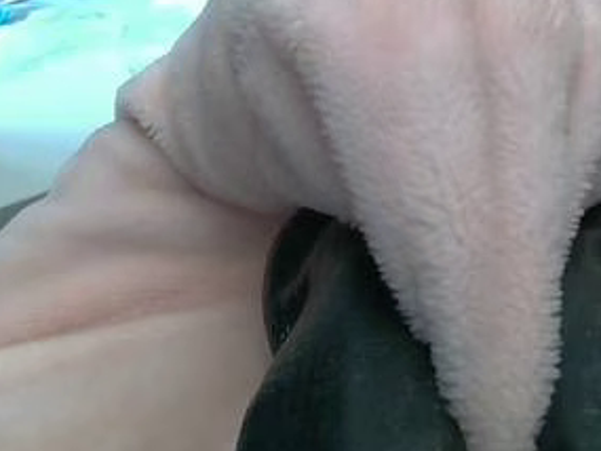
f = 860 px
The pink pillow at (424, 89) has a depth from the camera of 66 mm.
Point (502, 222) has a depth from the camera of 63 mm.
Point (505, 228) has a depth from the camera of 63 mm.
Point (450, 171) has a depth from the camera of 64 mm.
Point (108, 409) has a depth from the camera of 115 mm.
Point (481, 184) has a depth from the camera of 64 mm.
